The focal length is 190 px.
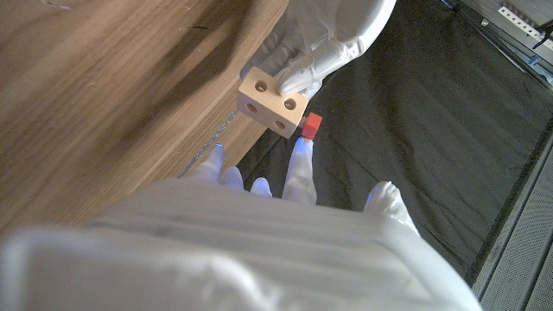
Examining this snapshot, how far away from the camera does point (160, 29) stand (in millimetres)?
178

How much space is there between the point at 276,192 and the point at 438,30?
0.875 metres

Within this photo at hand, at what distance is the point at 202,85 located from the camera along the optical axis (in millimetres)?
270

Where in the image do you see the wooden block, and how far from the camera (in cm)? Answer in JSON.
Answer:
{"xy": [272, 102], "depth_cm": 17.3}

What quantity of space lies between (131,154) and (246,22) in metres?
0.221

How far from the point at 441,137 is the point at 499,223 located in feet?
1.070

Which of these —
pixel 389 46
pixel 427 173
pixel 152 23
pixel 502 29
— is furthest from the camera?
pixel 502 29

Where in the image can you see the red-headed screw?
[310, 127]

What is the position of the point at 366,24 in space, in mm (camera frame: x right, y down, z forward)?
(76, -112, 168)

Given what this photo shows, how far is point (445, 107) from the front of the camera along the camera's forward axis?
0.716 m

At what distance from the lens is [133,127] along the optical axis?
8.63 inches

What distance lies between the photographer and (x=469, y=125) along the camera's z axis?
0.709m

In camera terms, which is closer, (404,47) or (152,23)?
(152,23)

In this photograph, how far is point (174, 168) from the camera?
0.343 meters

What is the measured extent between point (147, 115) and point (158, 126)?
2.6 centimetres

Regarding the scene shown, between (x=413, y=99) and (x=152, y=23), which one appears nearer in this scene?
(x=152, y=23)

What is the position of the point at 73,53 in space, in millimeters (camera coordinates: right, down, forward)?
(-150, -72, 139)

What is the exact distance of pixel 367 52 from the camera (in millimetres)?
740

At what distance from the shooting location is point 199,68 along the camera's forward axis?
0.246 meters
